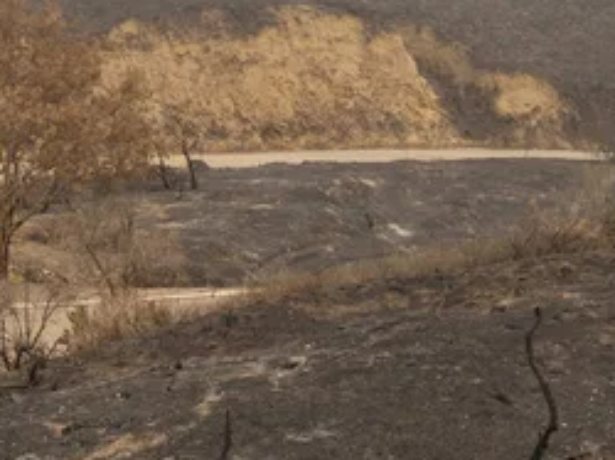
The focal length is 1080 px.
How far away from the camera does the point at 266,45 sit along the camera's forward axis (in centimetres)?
4799

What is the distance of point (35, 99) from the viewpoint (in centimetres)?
2436

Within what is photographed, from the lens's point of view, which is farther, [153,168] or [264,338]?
[153,168]

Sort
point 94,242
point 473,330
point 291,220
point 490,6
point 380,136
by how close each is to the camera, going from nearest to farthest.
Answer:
point 473,330
point 94,242
point 291,220
point 380,136
point 490,6

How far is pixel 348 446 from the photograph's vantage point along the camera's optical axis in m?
10.2

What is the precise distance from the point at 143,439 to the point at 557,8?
48984 millimetres

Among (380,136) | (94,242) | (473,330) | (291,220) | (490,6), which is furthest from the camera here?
(490,6)

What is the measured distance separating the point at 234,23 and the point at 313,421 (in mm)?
39550

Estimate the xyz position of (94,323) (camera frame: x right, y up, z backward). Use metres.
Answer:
(-2.99, -1.32, -15.43)

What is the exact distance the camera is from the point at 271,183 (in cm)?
3502

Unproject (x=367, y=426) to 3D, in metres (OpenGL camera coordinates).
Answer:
(0.59, -1.91, -10.49)

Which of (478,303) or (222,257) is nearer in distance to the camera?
(478,303)

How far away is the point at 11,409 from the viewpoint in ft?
38.2

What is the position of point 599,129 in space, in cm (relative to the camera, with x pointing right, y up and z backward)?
(1293, 447, -4724)

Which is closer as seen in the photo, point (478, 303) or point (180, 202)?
point (478, 303)

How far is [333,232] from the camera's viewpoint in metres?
31.1

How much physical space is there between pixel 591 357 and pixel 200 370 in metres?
4.40

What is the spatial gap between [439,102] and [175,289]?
2687 cm

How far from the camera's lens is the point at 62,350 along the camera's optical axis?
1575 centimetres

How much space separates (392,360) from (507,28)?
43327 mm

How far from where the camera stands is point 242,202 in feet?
106

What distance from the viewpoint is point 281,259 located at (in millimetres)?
28423

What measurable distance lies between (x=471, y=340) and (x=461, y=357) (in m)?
0.50
